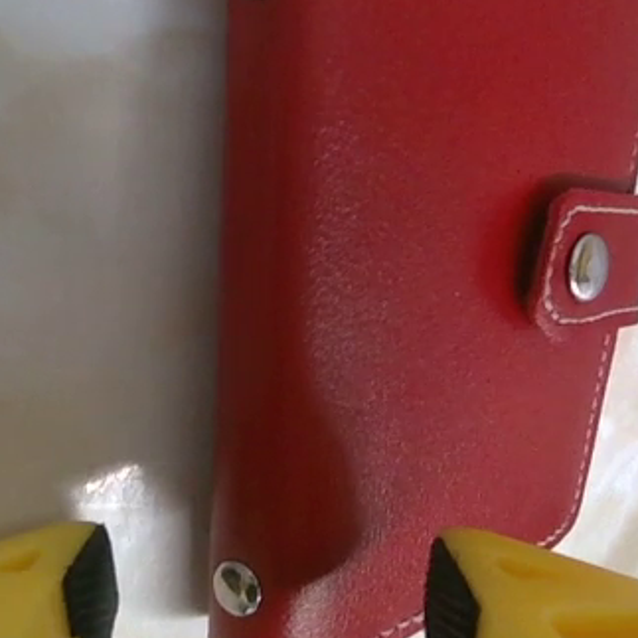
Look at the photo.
Where do I need to move, side to side and up and down, to be pointing at the red cover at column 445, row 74?
Answer:
right 0.8 in and up 2.1 in
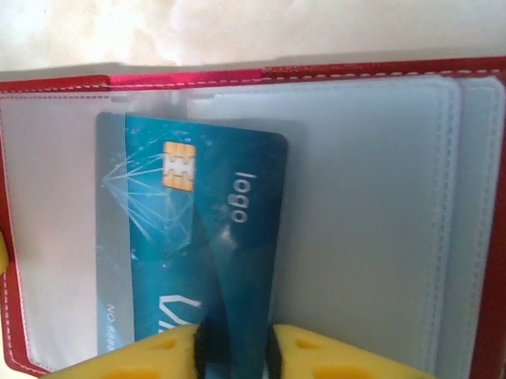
Where do I need to move, side to side and up and down, to be pointing at the blue credit card at column 206, row 182?
Answer:
left 0.3 in and up 1.5 in
